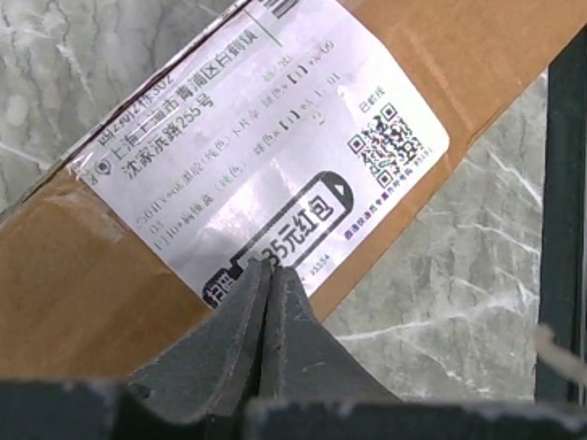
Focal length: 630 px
What is the 3D position of the shipping label relative to the camera, given as x, y, z in centimeters with axes x right, y down, z forward?
=> (-0.7, -1.1, 15.1)
